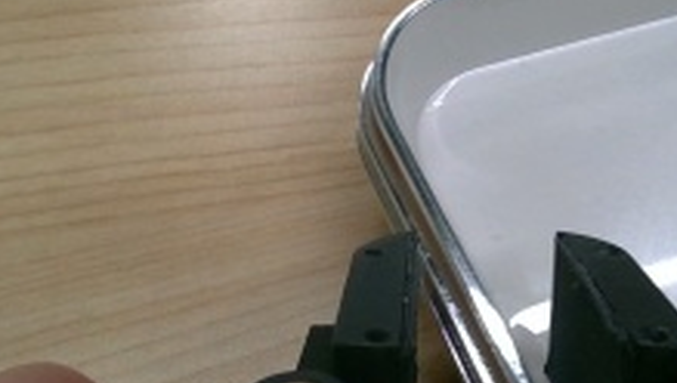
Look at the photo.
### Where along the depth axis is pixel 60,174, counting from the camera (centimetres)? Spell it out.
fourteen centimetres

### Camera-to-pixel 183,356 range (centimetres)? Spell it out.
twelve centimetres

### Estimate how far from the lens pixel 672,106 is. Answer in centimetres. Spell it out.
sixteen centimetres

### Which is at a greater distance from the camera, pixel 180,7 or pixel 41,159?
pixel 180,7

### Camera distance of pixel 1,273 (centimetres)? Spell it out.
thirteen centimetres

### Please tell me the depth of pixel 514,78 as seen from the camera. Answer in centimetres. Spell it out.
sixteen centimetres

